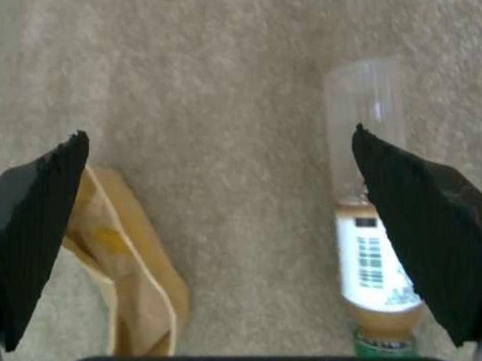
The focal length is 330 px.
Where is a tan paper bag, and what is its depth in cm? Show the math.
Pixel: (134, 278)
Edge pixels: (91, 276), (162, 245)
Size in the image = √((162 - 91)² + (276 - 245)²) = 77 px
True size ≈ 6.9 cm
Distance = focal length × true size / size in the image = 330 × 6.9 / 77 = 29.6 cm
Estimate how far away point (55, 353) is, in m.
0.39
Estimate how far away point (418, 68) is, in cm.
26.6
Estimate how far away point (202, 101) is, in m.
0.34
